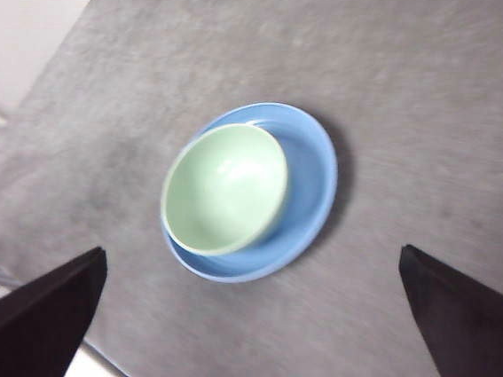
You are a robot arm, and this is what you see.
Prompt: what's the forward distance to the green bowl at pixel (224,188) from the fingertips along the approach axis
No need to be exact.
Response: 30 cm

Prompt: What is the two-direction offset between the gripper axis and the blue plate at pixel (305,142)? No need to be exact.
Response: Right 6 cm, down 6 cm

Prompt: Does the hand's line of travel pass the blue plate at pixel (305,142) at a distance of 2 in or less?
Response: No

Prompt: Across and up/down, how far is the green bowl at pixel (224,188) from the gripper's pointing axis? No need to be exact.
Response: Left 3 cm, down 11 cm

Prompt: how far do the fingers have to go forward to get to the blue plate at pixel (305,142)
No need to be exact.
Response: 30 cm

